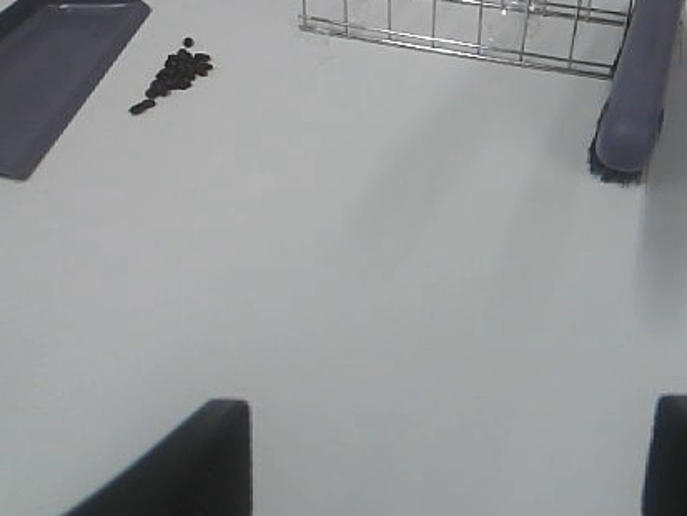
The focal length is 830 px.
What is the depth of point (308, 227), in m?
0.51
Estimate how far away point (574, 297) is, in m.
0.48
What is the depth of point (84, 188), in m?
0.53
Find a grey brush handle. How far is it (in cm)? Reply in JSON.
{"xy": [641, 44], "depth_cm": 50.0}
